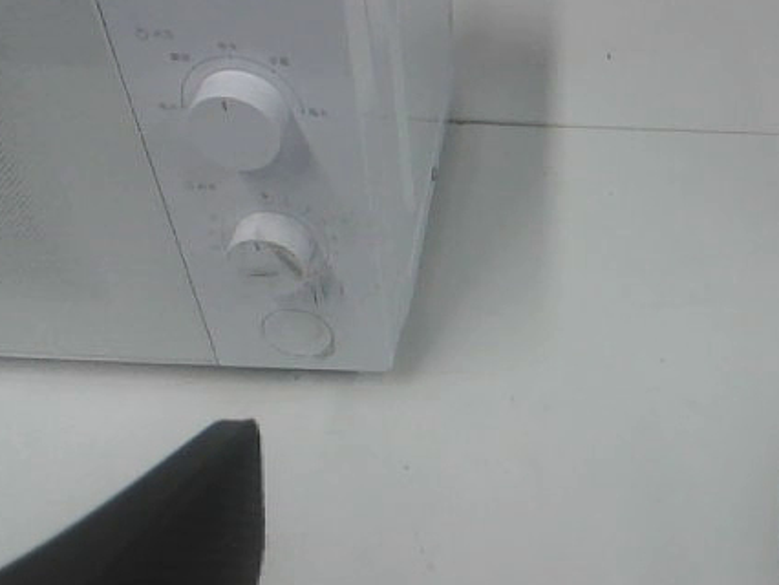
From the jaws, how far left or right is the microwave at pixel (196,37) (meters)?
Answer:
left 0.120 meters
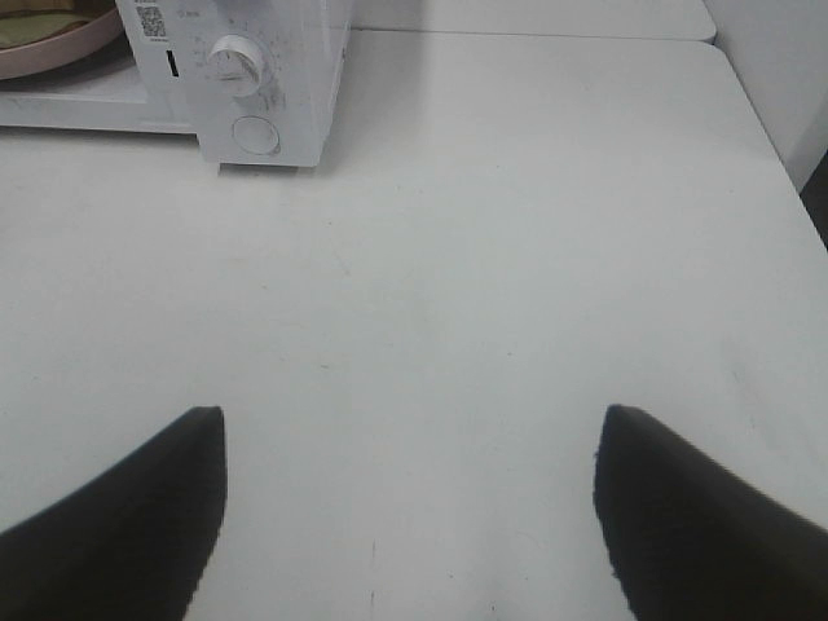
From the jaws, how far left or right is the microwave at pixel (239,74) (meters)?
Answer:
left 0.110 meters
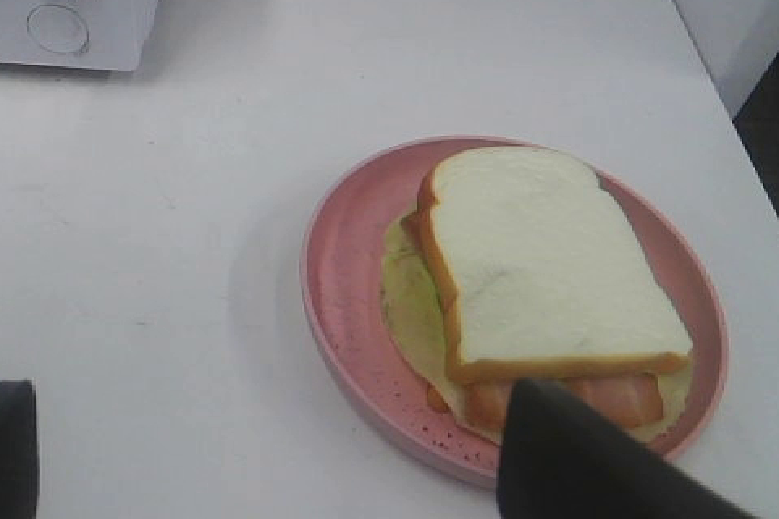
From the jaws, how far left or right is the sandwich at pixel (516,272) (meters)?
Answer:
right 0.121 meters
